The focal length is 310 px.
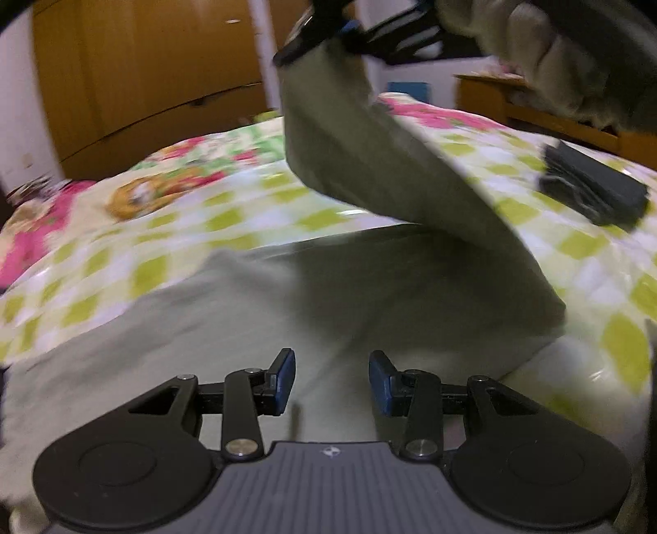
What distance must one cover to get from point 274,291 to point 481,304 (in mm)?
173

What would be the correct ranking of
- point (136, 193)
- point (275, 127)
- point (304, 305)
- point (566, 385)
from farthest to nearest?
1. point (275, 127)
2. point (136, 193)
3. point (304, 305)
4. point (566, 385)

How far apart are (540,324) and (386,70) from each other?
313.8cm

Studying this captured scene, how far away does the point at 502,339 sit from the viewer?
19.0cm

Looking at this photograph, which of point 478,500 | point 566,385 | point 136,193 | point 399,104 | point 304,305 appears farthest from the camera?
point 399,104

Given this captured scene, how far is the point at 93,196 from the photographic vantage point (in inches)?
26.86

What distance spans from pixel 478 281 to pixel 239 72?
2.27 meters

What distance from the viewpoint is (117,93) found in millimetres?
1427

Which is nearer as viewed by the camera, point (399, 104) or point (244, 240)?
point (244, 240)

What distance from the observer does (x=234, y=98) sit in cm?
185.1

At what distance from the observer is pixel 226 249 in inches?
12.82

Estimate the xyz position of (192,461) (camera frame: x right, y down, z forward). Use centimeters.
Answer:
(-2.8, 3.7, 5.1)

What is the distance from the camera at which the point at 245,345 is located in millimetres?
223

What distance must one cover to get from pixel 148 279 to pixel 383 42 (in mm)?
331

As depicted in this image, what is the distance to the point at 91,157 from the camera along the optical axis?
61.73 inches

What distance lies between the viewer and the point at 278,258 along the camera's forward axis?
0.30 metres

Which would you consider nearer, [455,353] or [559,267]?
[455,353]

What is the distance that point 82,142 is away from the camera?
1.48 meters

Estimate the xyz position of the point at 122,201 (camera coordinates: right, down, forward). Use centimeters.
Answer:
(-50.7, -19.8, 61.2)

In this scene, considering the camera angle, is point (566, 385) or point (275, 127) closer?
point (566, 385)

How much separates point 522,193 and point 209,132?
2.14 meters

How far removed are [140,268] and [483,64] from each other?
7.591 ft

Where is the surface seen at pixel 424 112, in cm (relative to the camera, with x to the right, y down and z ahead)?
(33.8, -60.9, 94.6)
